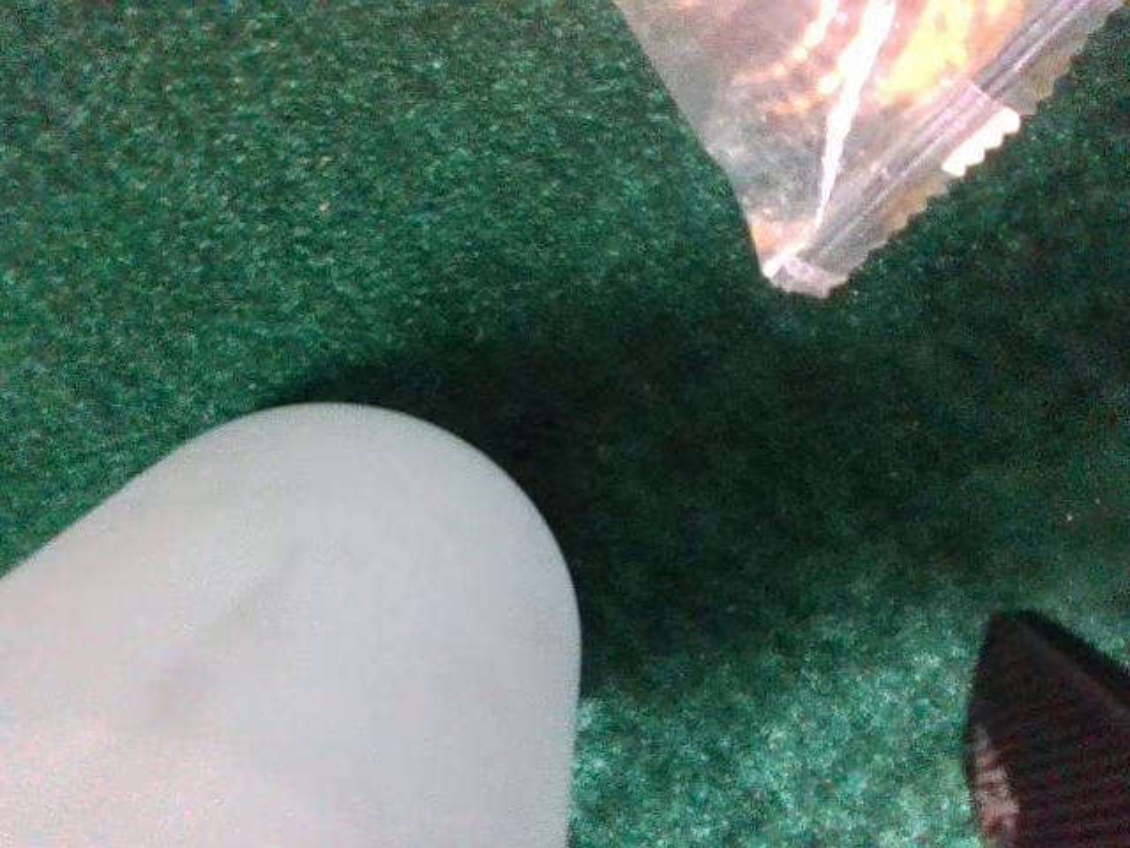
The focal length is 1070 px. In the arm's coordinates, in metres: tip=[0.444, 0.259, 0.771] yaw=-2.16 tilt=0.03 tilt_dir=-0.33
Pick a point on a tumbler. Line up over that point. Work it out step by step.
Tumbler: at (285, 645)
Going straight down, the gripper lands at: (598, 526)
Offset right in the picture ≈ -0.028 m
Offset up in the picture ≈ 0.024 m, after correcting for the viewing angle (in raw pixels, the point is below the landing spot)
Picture right, in the arm's axes = (cos(yaw), sin(yaw)) = (cos(-2.16), sin(-2.16)) = (-0.556, -0.831)
Picture up, in the arm's axes = (-sin(yaw), cos(yaw)) = (0.831, -0.556)
Move = offset right × picture right + offset up × picture up = -0.028 × (-0.556, -0.831) + 0.024 × (0.831, -0.556) = (0.036, 0.010) m
Target = tip + move = (0.444, 0.259) + (0.036, 0.010) = (0.480, 0.269) m
Length of the move = √(0.036² + 0.010²) = 0.037 m
Lined up before moving (within 0.02 m)? 0.037 ≥ 0.02, so no
